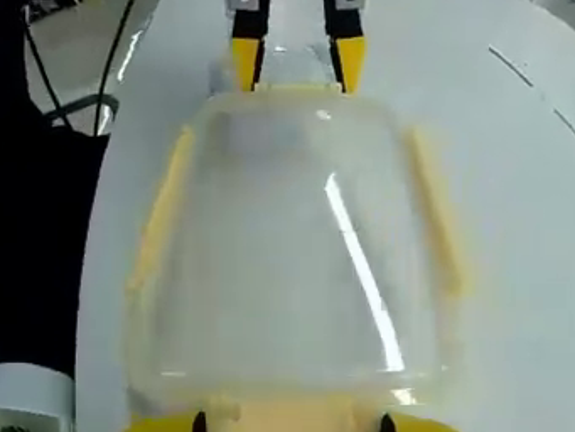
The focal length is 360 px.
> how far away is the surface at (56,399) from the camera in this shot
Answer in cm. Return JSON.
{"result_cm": 27.1}
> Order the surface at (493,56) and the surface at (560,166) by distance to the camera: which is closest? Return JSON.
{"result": "surface at (560,166)"}
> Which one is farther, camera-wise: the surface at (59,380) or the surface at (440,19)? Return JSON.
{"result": "surface at (440,19)"}
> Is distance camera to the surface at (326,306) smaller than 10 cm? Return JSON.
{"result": false}
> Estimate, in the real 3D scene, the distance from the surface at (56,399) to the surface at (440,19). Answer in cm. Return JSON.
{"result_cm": 84.1}
